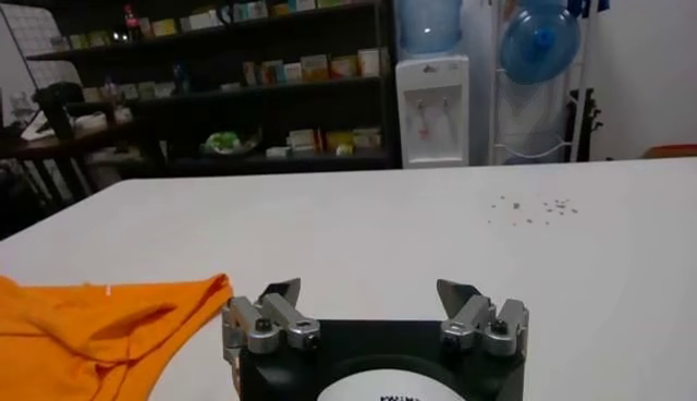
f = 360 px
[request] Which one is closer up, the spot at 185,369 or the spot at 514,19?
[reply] The spot at 185,369.
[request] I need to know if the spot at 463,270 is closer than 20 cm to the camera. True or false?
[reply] False.
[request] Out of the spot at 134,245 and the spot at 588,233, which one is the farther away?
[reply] The spot at 134,245.
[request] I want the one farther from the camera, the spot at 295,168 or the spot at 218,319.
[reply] The spot at 295,168.
